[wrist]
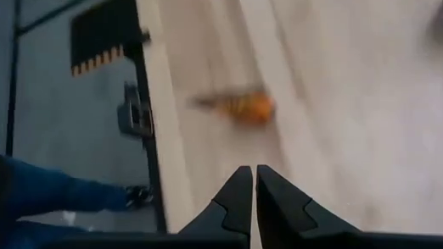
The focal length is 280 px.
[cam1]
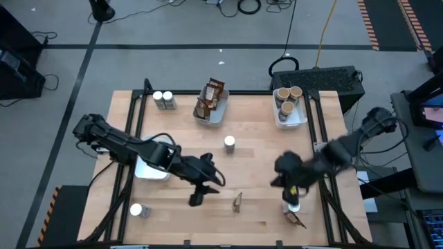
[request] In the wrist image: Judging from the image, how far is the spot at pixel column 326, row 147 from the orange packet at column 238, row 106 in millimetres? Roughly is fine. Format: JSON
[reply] {"answer_mm": 121}
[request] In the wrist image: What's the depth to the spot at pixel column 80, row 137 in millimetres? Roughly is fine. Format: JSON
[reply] {"answer_mm": 1563}
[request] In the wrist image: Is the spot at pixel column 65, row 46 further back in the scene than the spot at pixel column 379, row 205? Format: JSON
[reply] {"answer": true}
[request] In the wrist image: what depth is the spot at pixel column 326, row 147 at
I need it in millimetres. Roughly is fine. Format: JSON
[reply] {"answer_mm": 329}
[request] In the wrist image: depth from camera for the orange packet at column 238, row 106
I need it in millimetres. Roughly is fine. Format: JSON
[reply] {"answer_mm": 303}
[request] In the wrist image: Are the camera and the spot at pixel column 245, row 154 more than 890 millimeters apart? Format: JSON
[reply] {"answer": false}
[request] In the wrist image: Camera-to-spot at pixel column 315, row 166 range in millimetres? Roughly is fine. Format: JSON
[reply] {"answer_mm": 328}
